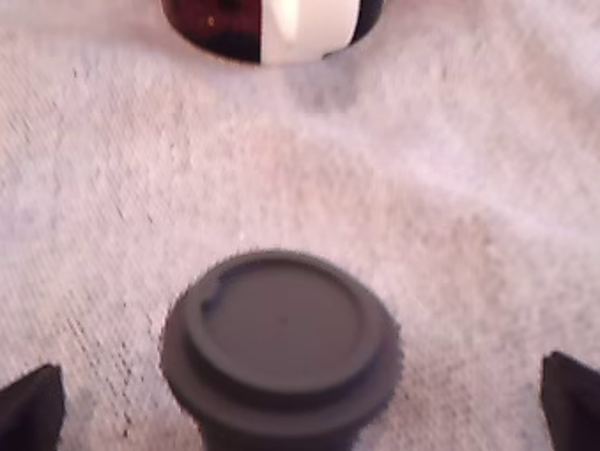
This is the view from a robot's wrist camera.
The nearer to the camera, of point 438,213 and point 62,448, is point 62,448.
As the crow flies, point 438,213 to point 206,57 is 8.4 centimetres.
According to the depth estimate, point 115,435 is 16.3 centimetres from the camera.
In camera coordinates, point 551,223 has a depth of 20.0 centimetres.
